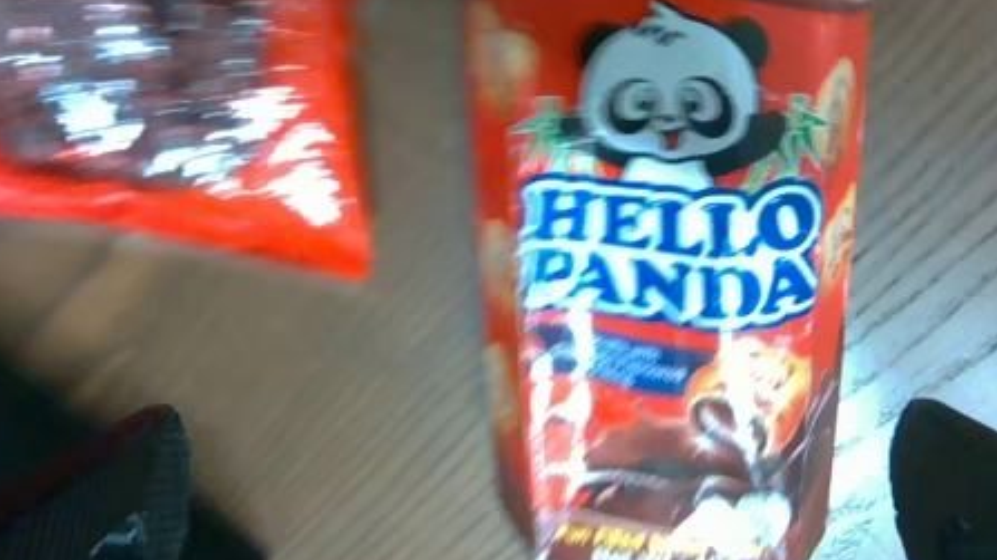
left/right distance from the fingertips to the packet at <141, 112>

Probably 8.3 cm to the left.

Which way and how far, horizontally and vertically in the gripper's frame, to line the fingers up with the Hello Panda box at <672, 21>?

Move 2.3 cm to the right and 4.8 cm up.

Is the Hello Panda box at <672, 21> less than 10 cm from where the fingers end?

yes

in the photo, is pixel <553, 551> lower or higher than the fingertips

Pixel <553, 551> is lower in the photo.

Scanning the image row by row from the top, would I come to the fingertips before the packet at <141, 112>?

No.

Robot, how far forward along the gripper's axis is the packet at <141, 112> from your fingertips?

7.5 cm in the pointing direction.

